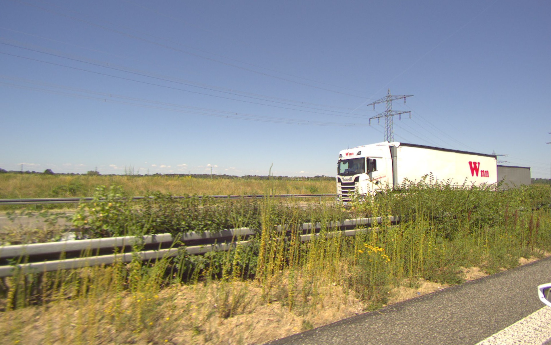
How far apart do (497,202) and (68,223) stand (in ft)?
30.0

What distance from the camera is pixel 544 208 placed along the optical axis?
8869 millimetres

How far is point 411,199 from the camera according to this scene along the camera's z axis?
19.6 ft

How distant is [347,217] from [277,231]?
1.70m

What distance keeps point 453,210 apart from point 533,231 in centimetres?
257

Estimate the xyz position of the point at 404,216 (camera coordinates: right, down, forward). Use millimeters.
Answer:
(2641, 841, 5861)

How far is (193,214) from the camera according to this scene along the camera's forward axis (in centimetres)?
389

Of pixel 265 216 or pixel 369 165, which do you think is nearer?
pixel 265 216

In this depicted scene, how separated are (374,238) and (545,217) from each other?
7004 mm

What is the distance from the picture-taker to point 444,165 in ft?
68.0

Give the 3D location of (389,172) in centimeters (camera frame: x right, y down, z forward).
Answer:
(695, -16, 1760)

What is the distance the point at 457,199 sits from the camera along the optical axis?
6610 mm

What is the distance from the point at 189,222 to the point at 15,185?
76.4 feet

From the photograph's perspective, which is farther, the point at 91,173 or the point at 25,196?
the point at 91,173

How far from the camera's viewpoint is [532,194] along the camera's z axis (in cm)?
924

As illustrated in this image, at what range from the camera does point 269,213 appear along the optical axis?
149 inches

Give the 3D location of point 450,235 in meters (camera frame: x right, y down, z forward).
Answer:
(3.68, 1.25, 6.01)

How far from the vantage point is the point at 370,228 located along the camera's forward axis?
511cm

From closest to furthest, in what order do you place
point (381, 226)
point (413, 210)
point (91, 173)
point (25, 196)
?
point (381, 226) → point (413, 210) → point (25, 196) → point (91, 173)

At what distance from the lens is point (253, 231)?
13.6 ft

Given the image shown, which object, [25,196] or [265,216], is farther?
[25,196]

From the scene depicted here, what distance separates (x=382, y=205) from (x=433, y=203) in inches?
56.6

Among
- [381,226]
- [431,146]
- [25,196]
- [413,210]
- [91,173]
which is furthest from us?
[91,173]
